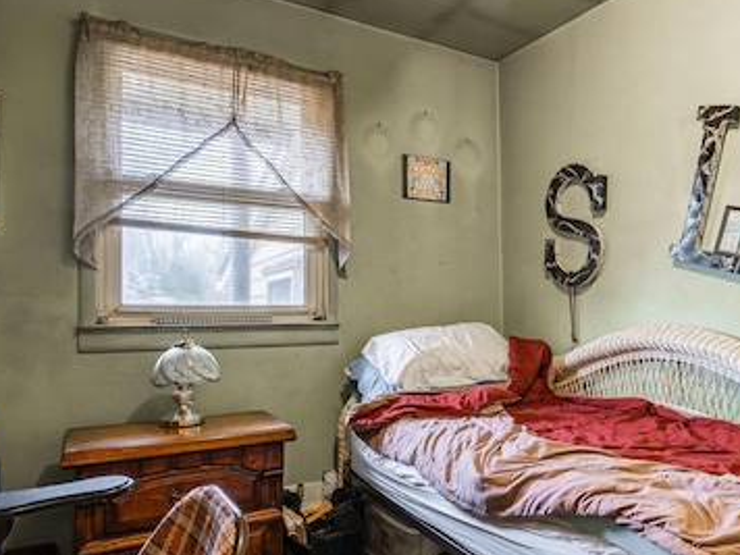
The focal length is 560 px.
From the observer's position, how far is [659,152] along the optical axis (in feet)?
8.24

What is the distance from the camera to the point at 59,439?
260cm

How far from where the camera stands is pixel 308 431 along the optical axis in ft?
9.87

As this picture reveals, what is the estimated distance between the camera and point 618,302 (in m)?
2.69

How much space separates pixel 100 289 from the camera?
8.91ft

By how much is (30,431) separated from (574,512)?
2258 mm

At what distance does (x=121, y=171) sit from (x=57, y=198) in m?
0.27

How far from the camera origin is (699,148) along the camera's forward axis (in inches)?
90.8

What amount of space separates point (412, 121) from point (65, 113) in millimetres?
1670

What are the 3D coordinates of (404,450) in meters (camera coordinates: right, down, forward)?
(0.14, 0.66, 2.14)

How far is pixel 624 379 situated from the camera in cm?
248

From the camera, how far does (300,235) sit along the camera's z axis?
10.1 feet

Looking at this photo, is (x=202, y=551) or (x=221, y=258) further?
(x=221, y=258)

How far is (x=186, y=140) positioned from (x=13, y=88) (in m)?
0.64

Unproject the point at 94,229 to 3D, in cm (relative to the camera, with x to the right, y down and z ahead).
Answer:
(-113, -19, 268)

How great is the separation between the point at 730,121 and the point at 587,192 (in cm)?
84

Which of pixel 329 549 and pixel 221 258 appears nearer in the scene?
pixel 329 549

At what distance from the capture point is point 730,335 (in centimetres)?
213

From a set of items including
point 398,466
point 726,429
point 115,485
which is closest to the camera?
point 115,485

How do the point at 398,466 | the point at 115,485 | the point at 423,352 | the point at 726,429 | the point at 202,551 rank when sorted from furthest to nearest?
the point at 423,352 → the point at 398,466 → the point at 726,429 → the point at 115,485 → the point at 202,551

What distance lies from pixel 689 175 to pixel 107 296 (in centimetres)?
264

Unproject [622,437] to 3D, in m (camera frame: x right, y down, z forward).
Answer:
(0.90, 0.57, 1.84)

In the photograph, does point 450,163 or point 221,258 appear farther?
point 450,163
